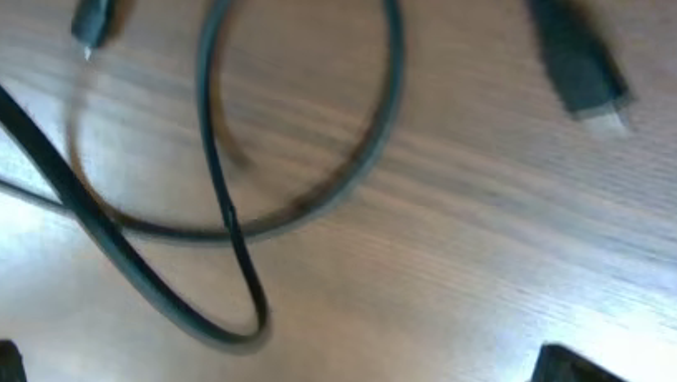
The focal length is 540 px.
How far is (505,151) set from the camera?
21.0 cm

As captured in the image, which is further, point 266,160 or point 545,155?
point 266,160

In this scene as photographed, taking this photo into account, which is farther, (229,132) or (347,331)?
(347,331)

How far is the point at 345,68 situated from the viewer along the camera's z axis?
21.3 centimetres

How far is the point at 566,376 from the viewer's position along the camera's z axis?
3.49 inches

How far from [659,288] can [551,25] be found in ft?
0.35

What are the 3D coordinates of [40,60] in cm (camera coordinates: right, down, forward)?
(-14.4, -6.3, 24.5)

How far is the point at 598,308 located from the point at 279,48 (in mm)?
162

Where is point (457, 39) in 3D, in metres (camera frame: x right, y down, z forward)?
(0.042, -0.055, 0.200)

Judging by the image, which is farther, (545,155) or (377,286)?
(377,286)

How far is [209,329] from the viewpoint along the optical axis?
10.87 inches

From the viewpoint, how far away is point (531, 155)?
0.21m

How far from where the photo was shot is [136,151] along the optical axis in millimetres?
250

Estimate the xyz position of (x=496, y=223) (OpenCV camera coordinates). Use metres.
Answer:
(0.062, 0.013, 0.221)

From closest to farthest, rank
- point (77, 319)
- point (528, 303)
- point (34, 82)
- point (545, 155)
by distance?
point (545, 155) < point (528, 303) < point (34, 82) < point (77, 319)

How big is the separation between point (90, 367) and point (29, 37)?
195 mm

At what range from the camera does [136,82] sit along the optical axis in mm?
237

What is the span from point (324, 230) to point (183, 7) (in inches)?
4.45

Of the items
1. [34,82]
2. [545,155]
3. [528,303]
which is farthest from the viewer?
[34,82]

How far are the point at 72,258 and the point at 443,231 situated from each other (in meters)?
0.20

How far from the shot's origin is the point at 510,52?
7.78 inches

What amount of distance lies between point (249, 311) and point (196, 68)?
12.1cm

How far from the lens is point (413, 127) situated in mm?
215
